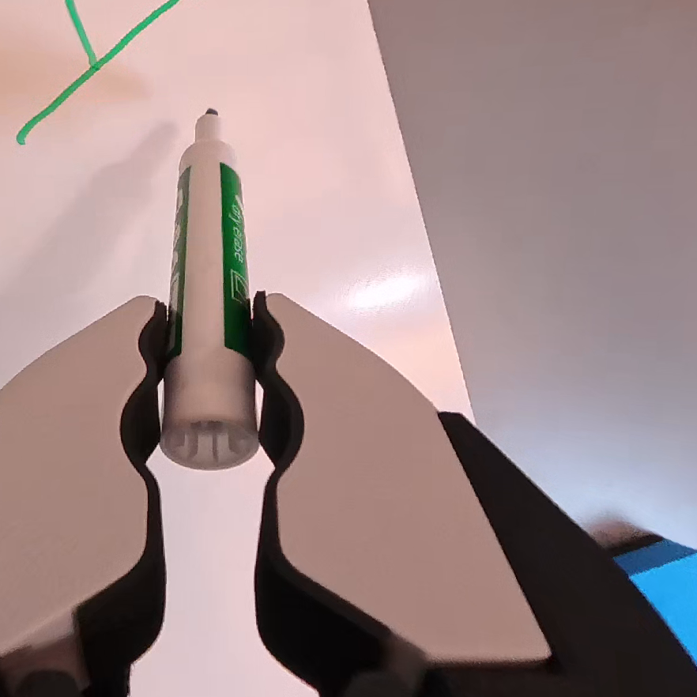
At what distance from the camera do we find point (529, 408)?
0.881 ft

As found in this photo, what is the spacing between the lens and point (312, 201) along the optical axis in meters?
0.224

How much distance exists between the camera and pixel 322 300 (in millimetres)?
229

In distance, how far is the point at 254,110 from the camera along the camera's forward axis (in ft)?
0.697

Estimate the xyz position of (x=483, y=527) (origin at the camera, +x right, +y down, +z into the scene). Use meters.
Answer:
(0.015, 0.022, 0.082)

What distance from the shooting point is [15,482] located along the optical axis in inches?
2.95

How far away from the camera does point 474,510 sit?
0.276 feet

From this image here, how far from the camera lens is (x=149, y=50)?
0.196 meters

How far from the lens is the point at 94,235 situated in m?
0.193

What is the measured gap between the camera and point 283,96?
21.7cm
